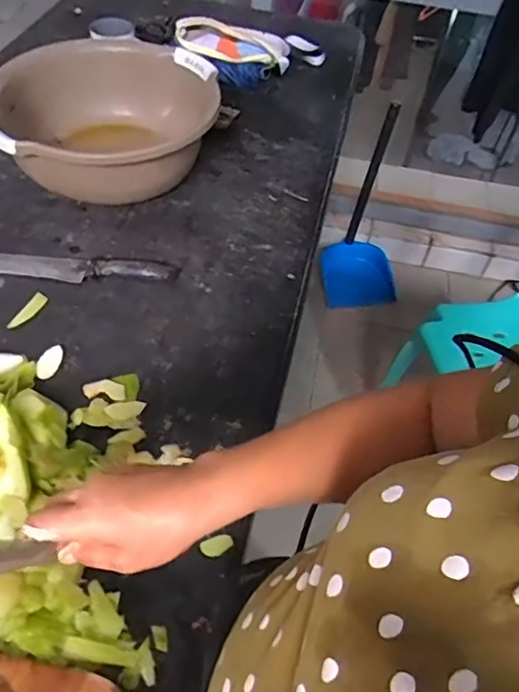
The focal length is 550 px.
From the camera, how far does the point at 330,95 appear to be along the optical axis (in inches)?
46.70

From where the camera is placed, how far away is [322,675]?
0.237 m

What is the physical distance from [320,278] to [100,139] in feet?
3.370

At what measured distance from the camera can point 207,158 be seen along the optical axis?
3.261 feet

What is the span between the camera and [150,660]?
19.94 inches

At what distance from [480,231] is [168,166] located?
4.559 feet

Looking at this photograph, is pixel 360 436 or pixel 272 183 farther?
pixel 272 183

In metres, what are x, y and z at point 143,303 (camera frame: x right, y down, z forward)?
(-0.162, -0.060, 0.770)

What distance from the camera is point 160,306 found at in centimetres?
76.9

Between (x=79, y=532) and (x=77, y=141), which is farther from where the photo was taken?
(x=77, y=141)

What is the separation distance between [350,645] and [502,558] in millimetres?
74

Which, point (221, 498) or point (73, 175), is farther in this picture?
point (73, 175)

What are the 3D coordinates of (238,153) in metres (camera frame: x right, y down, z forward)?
(-0.039, -0.356, 1.017)

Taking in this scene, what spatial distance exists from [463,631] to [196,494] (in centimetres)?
19.1

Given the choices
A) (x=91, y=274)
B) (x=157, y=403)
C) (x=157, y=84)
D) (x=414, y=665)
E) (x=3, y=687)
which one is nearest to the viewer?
(x=414, y=665)

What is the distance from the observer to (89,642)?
497 millimetres

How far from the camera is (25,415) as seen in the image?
0.594m

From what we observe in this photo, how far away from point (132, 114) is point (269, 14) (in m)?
0.536

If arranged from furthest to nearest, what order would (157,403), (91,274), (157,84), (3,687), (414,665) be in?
1. (157,84)
2. (91,274)
3. (157,403)
4. (3,687)
5. (414,665)

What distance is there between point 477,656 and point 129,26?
1.170m

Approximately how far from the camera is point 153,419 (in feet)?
2.172

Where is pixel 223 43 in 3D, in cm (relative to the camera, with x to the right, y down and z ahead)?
(-7.2, -60.4, 109.6)

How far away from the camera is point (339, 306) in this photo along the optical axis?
74.76 inches
